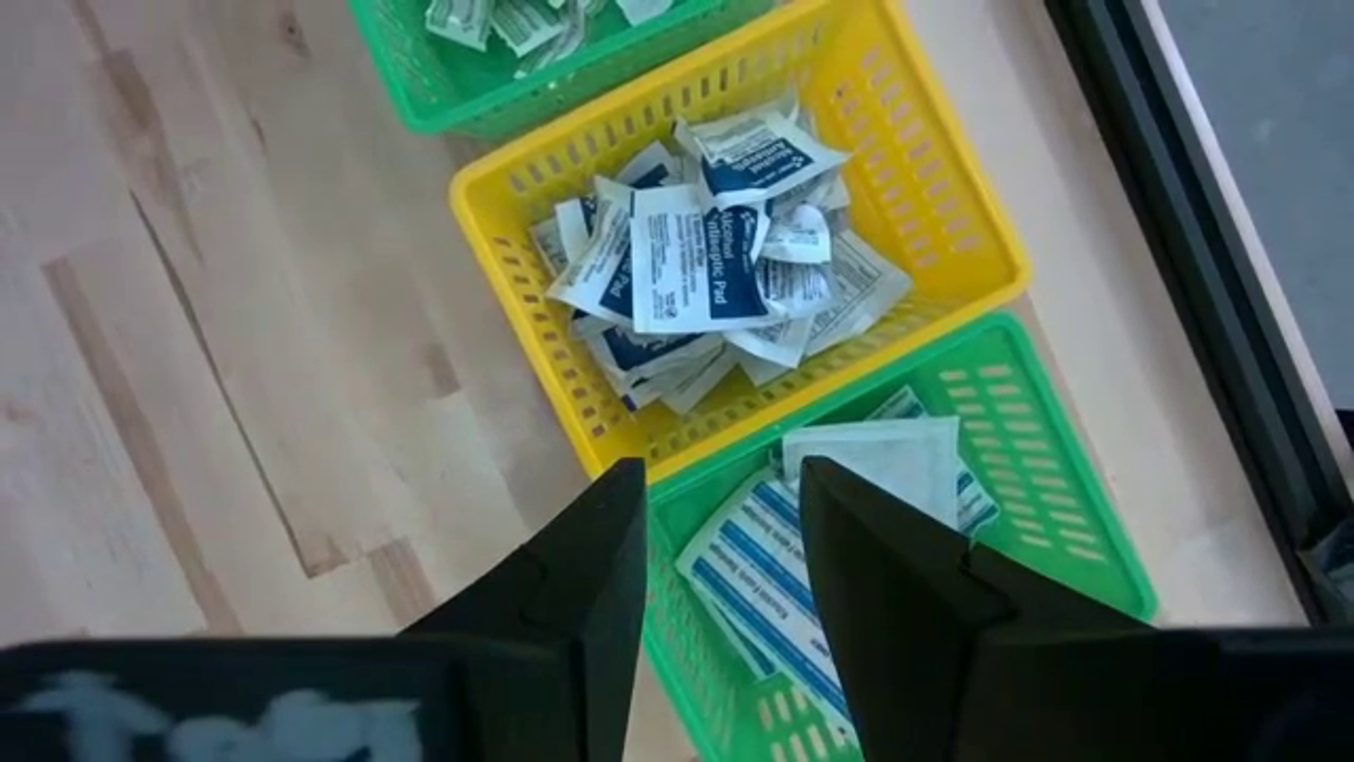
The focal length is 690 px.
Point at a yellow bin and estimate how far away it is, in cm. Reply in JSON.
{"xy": [834, 49], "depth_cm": 23.7}
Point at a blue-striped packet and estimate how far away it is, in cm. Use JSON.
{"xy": [980, 509], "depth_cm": 26.7}
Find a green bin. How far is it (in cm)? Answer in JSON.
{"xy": [976, 377], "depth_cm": 24.4}
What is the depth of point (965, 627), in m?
0.064
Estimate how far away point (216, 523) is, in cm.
26.9
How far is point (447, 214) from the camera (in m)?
0.268
